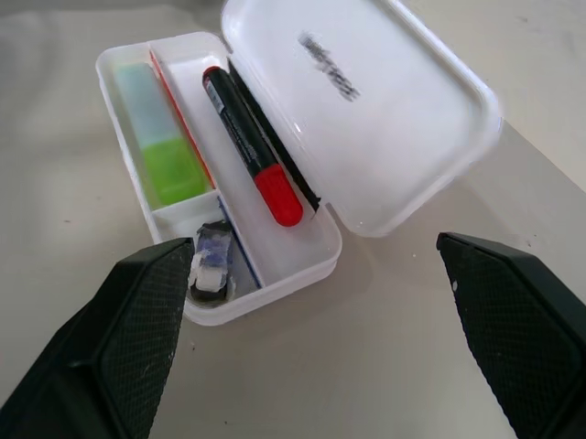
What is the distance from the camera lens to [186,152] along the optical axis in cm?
21.2

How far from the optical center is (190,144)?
215 millimetres

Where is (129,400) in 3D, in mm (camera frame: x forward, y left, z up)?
(62, 27, -32)

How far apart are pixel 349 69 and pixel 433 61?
4.2cm

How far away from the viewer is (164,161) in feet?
0.681

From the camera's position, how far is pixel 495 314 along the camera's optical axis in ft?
0.247

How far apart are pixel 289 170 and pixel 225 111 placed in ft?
0.181

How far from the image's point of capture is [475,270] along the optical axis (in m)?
0.083

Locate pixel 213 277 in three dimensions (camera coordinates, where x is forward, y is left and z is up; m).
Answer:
(0.177, 0.036, -0.029)

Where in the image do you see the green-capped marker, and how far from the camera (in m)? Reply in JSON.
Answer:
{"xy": [164, 137], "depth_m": 0.216}

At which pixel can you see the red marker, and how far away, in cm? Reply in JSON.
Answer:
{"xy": [247, 146], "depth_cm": 21.0}

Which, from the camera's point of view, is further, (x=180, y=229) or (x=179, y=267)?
(x=180, y=229)

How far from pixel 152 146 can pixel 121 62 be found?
0.271 ft

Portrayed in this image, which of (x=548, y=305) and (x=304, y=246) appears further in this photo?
(x=304, y=246)

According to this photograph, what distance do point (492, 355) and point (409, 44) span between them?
0.118 m

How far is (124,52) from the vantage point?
0.247 metres

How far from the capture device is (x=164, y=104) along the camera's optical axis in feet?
0.752

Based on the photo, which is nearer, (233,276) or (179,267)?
(179,267)

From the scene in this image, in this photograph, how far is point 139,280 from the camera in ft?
0.227
